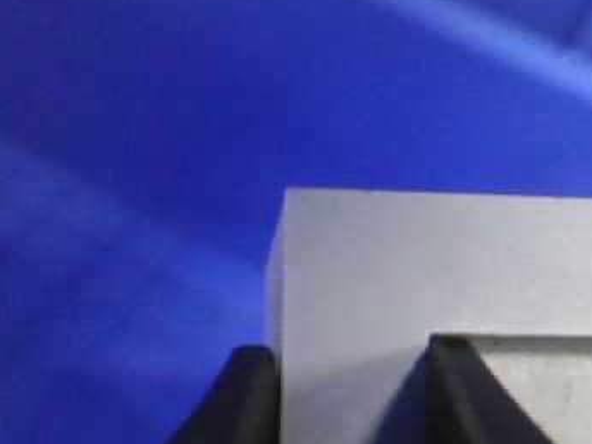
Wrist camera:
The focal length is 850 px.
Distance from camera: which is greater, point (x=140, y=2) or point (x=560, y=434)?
point (x=140, y=2)
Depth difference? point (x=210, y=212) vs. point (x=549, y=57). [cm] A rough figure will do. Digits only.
12
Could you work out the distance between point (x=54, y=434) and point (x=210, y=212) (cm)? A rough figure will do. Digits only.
12
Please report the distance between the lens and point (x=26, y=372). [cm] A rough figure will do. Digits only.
36
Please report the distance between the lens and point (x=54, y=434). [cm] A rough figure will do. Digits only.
34
